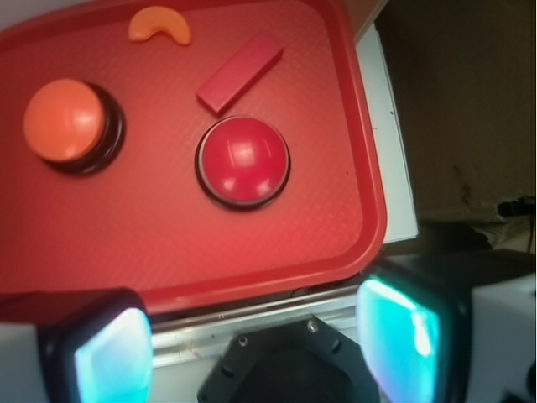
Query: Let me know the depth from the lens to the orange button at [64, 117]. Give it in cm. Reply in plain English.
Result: The orange button at [64, 117] appears at a camera distance of 22.1 centimetres.
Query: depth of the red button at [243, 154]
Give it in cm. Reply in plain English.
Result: The distance between the lens and the red button at [243, 154] is 23.0 centimetres.
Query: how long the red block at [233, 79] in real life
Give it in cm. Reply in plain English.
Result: From one end to the other, the red block at [233, 79] is roughly 9.2 centimetres.
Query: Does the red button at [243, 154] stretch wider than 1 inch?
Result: yes
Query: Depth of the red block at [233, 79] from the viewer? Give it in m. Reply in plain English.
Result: Seen from the camera, the red block at [233, 79] lies at a depth of 0.254 metres.
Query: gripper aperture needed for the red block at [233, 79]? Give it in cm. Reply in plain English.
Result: The width across the red block at [233, 79] works out to 3.1 centimetres.
